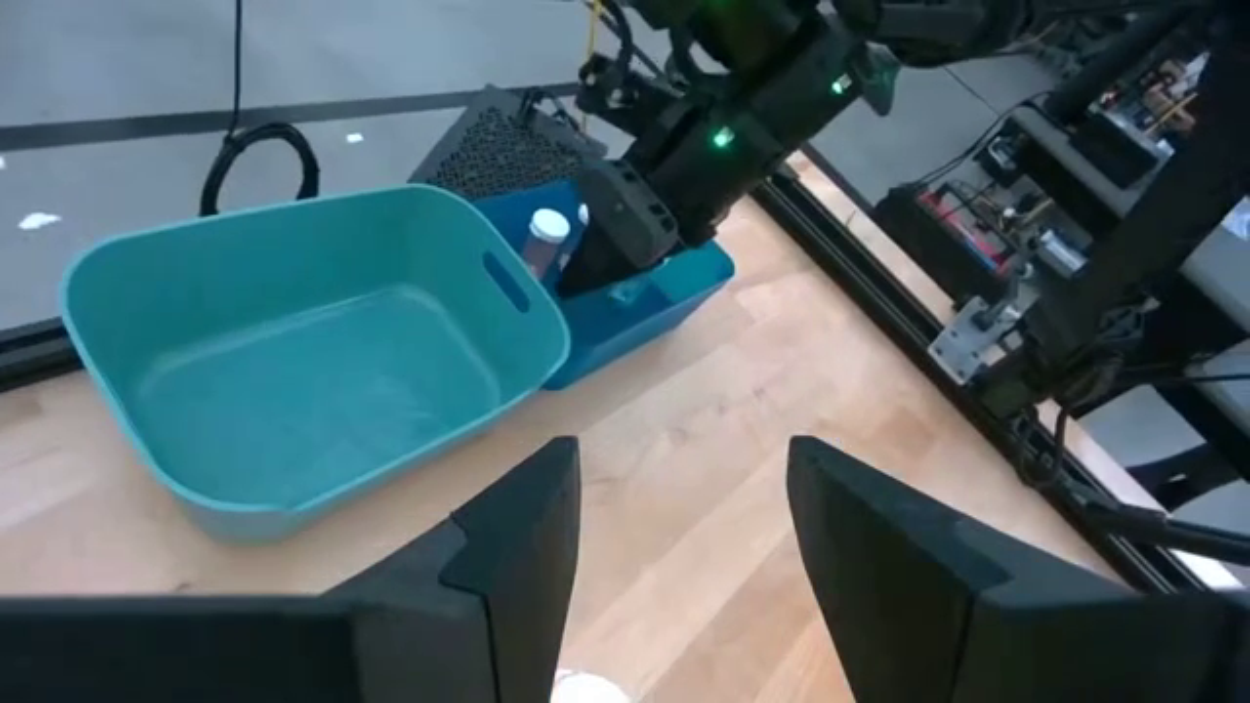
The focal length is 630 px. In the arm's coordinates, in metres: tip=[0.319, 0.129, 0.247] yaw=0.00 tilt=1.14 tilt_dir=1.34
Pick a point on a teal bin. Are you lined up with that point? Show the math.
Teal bin: pixel (315, 372)
Where the gripper would land if it went straight down: below the picture
Error right in the picture ≈ -0.091 m
Error up in the picture ≈ 0.173 m
Picture right, in the arm's axes = (cos(yaw), sin(yaw)) = (cos(0.00), sin(0.00)) = (1.000, 0.000)
Picture up, in the arm's axes = (-sin(yaw), cos(yaw)) = (0.000, 1.000)
Move = error right * picture right + error up * picture up = -0.091 * (1.000, 0.000) + 0.173 * (0.000, 1.000) = (-0.091, 0.173) m
New position = tip + move = (0.319, 0.129) + (-0.091, 0.173) = (0.228, 0.302) m
Length of the move = sqrt((-0.091)^2 + 0.173^2) = 0.195 m
Lined up (within 0.02 m)? 0.195 >= 0.02, so no
